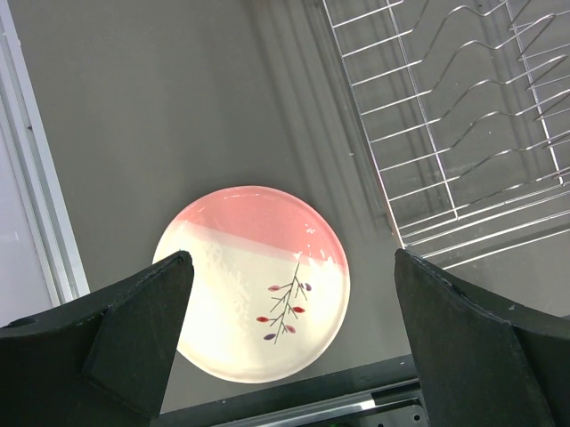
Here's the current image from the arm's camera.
(1) From the camera's view, compared with the large pink-and-cream plate at x=268, y=304, is the rack at x=460, y=86 right or left?
[a] left
[b] right
Solution: [b] right
(2) In the image, is the large pink-and-cream plate at x=268, y=304 up or down from the rack at x=460, y=86?
[a] down
[b] up
Solution: [a] down
